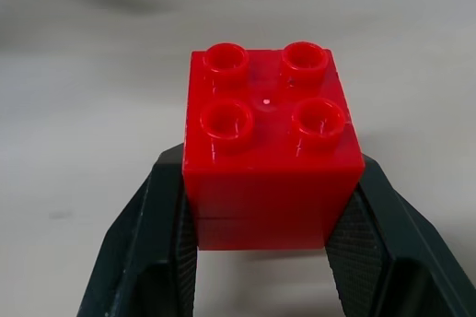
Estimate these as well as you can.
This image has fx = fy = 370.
I'm about to grab the red cube. How wide is it? Answer in a sentence. The real width of the red cube is roughly 32 millimetres.
